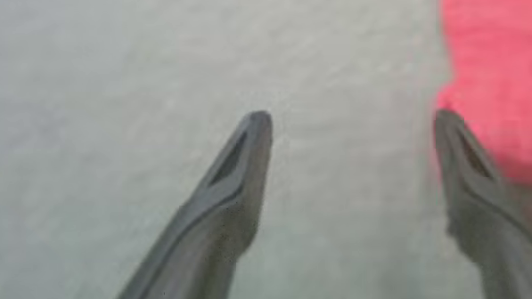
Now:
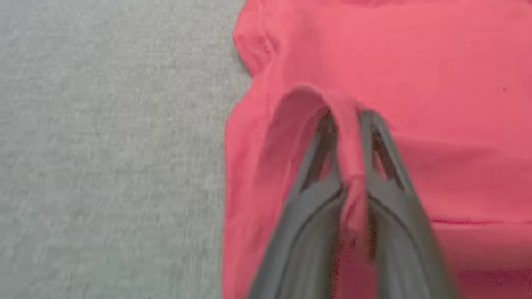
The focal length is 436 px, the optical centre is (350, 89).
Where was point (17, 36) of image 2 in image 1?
out of view
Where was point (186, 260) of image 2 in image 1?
out of view
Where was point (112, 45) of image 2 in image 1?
out of view
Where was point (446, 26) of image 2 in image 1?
out of view
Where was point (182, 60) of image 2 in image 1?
out of view
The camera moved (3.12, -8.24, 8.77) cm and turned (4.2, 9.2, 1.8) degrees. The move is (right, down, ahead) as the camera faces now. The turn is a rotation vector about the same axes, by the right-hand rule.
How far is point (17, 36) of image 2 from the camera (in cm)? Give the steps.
Match in image 1: out of view, so can't triangulate
Depth by eye ≈ 21.6 cm
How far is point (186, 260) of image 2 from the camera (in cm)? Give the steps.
Match in image 1: out of view, so can't triangulate
Depth by eye ≈ 12.9 cm
